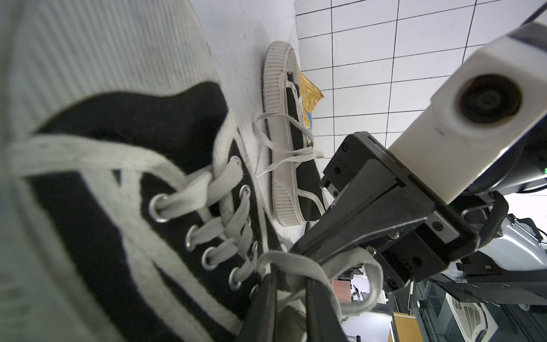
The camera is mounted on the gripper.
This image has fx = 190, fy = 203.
What is the distance between the point at (421, 121) and the point at (478, 44), measured point to point, in centimetres? Use a full sentence.
The 3D distance between the point at (421, 121) and the point at (478, 44) comes to 57.9 centimeters.
How far is the point at (277, 63) from the point at (219, 282), in centimetres? Use a full sentence.
A string stretched from the point at (277, 63) to the point at (219, 282) would measure 23.0 centimeters.
Checking: how far is the point at (219, 282) from my camera right now, in centimetres? Use a full sentence.
Looking through the camera, the point at (219, 282) is about 7.4 centimeters away.
Where along the depth axis is the point at (116, 136), counting from the camera, in centimetres? Use a full sentence.
Relative to the camera, the point at (116, 136) sits at a depth of 5.1 centimeters.
Which is the far one, the point at (478, 44) or the point at (137, 123)? Use a full sentence.
Of the point at (478, 44) and the point at (137, 123), the one sitting further away is the point at (478, 44).
How far into the scene is the point at (421, 121), counting from the camera, in centimetres? Use a full sentence.
From where the picture was taken, the point at (421, 121) is about 11.2 centimeters away.
